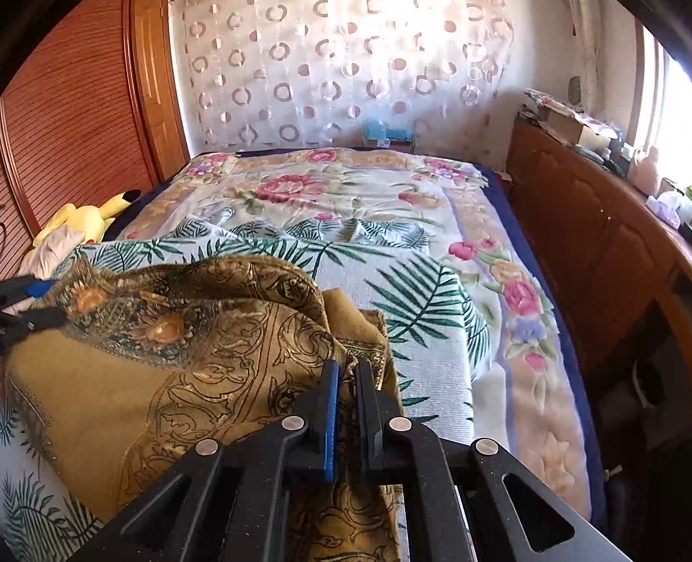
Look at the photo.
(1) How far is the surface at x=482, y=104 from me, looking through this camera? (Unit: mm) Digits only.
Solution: 1417
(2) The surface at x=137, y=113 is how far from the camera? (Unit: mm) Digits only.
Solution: 831
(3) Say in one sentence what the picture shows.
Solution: The picture shows dark grippers at a brown and gold patterned cloth lying on a bed with floral and leaf-print covers in a bedroom.
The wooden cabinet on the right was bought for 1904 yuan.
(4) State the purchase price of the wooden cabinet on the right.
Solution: 1904 yuan
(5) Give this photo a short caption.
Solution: Robot grippers handling a patterned cloth on a bed
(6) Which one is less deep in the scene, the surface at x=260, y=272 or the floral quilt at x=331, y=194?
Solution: surface at x=260, y=272
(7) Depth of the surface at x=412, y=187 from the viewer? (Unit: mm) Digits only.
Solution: 1080
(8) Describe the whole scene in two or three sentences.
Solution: A black gripper is positioned over a bed, in front of a brown and gold patterned cloth, with another dark gripper at the left edge. The bed has a flowered cover with a dark blue border, and a white fabric with green leaves is spread over it. A patterned curtain hangs behind the bed, and a cluttered wooden cabinet stands by a bright window on the right.
